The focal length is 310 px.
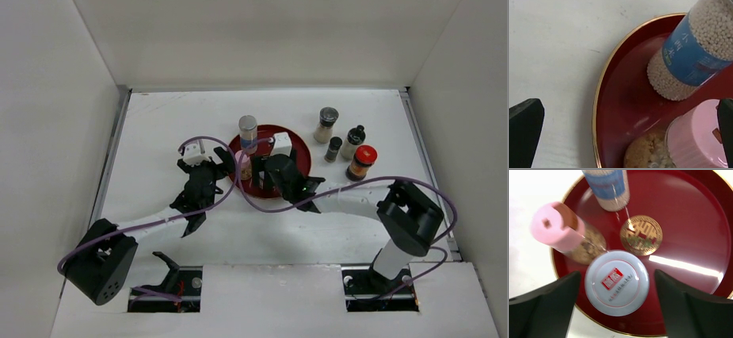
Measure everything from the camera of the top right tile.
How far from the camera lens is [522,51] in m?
0.299

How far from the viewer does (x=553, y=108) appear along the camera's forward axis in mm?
286

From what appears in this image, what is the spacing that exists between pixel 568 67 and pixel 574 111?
46 millimetres

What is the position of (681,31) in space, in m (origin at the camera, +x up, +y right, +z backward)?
(0.046, 0.053, -0.267)

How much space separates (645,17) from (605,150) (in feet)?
0.568

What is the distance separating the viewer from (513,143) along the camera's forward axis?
0.402 ft

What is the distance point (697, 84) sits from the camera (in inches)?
11.53

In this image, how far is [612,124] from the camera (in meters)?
0.295

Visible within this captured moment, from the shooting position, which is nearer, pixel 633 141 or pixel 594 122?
pixel 594 122

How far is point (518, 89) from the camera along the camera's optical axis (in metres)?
0.282

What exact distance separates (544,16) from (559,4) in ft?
0.079

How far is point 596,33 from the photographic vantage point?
1.109ft

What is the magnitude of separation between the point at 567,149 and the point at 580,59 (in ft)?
0.302

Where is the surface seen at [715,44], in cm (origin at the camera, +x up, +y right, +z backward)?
(3.1, 7.5, -24.2)

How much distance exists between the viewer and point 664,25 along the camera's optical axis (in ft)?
1.168

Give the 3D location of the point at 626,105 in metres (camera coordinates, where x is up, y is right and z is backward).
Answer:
(-0.021, 0.006, -0.309)

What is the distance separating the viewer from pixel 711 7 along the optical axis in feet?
0.752

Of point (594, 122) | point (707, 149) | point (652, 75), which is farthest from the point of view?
point (652, 75)

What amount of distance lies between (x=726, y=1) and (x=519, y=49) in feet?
0.628

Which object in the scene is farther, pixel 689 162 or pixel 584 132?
pixel 584 132

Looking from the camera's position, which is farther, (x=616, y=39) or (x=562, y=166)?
(x=616, y=39)

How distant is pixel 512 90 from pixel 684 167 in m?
0.163

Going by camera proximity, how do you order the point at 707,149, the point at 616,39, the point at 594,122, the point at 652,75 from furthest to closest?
the point at 616,39, the point at 652,75, the point at 594,122, the point at 707,149
